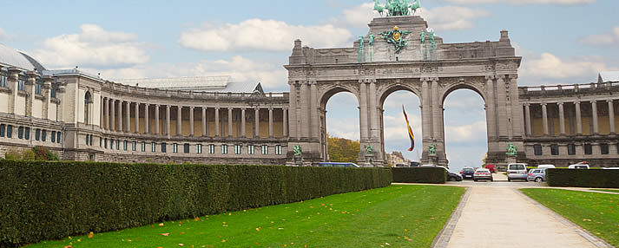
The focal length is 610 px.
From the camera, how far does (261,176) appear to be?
3176 cm

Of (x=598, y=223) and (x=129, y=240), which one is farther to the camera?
(x=598, y=223)

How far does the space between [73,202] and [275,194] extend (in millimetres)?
15149

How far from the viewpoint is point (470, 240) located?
18.8 meters

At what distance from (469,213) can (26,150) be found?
61.6 metres

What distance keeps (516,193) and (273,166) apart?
67.3 feet

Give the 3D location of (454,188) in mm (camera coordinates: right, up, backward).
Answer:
(12216, -5450, -51157)

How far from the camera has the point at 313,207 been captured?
102 feet

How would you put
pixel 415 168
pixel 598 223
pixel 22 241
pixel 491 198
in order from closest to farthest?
pixel 22 241, pixel 598 223, pixel 491 198, pixel 415 168

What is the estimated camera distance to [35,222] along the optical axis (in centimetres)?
1751

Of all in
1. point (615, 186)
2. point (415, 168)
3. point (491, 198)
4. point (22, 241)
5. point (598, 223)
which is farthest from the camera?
point (415, 168)

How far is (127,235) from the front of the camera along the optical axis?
64.8 ft

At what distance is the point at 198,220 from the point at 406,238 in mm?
9678

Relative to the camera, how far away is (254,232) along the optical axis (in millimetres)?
19952

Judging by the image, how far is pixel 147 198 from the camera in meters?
22.7

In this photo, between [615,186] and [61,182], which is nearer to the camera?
[61,182]

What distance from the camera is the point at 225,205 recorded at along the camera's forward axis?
91.8ft

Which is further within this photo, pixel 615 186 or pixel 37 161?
pixel 615 186

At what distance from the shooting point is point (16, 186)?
56.3 feet

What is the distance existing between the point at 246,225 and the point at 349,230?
4188 millimetres

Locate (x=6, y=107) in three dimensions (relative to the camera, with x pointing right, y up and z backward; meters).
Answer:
(-37.10, 1.97, -74.28)

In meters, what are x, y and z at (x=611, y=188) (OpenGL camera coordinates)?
(26.67, -5.71, -53.61)

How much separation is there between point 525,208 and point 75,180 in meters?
21.6
